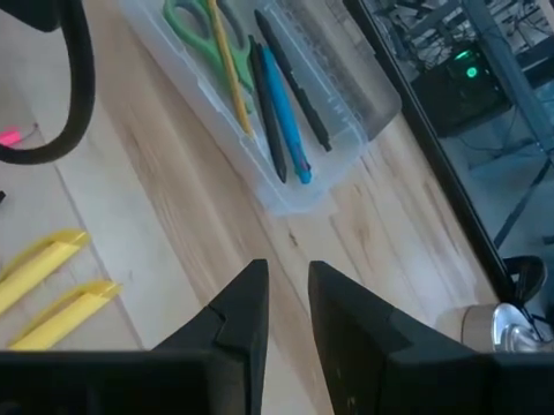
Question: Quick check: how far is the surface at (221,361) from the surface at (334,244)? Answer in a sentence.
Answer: Between the surface at (221,361) and the surface at (334,244), the distance is 30.7 cm.

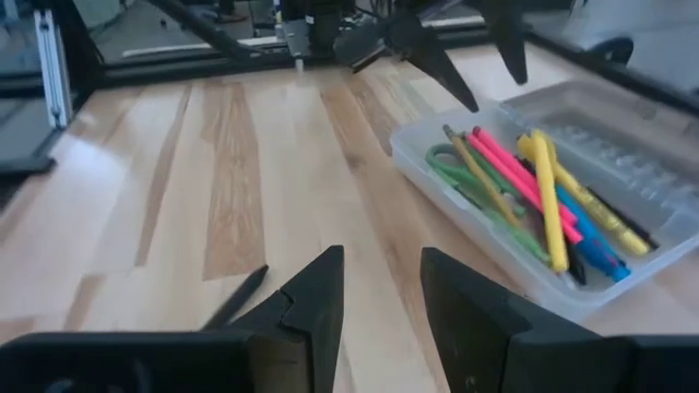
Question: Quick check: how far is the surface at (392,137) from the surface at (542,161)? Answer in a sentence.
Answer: Between the surface at (392,137) and the surface at (542,161), the distance is 13.0 cm.

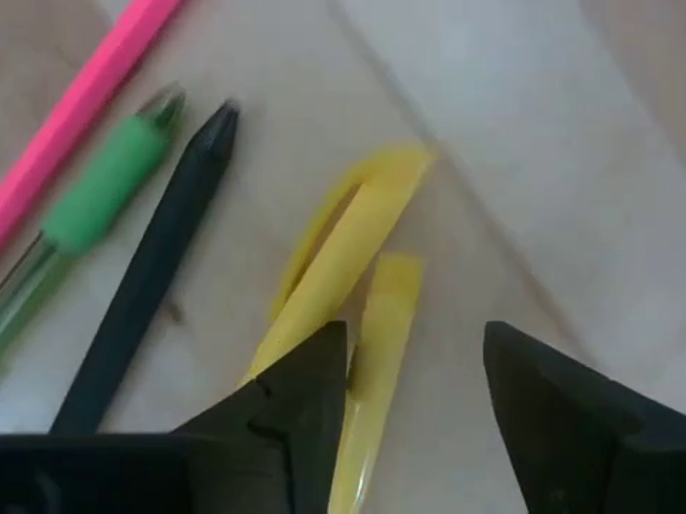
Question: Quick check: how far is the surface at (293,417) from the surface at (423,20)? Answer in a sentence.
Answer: Between the surface at (293,417) and the surface at (423,20), the distance is 8.9 cm.

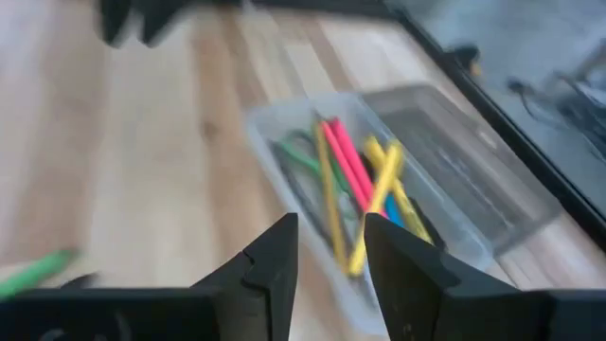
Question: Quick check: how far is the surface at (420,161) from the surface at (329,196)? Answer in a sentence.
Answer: Between the surface at (420,161) and the surface at (329,196), the distance is 14.1 cm.

